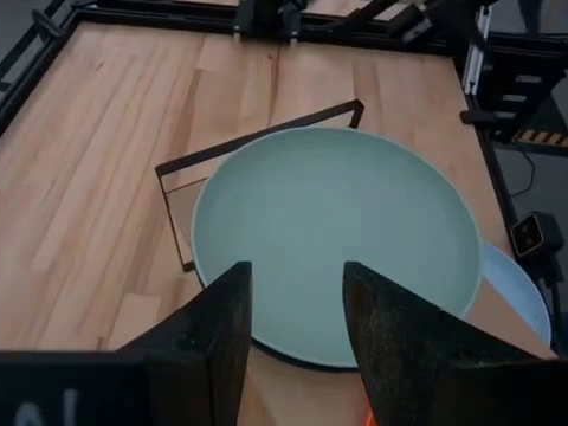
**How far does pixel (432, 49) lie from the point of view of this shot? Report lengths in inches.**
Around 30.0 inches.

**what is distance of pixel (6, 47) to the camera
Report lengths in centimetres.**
Around 210.9 centimetres.

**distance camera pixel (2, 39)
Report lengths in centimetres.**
Around 214.9 centimetres.

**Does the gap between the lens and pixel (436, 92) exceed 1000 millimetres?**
No.

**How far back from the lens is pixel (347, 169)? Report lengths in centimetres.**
Around 32.6 centimetres.

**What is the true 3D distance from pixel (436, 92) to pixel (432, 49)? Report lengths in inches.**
Around 5.1 inches.

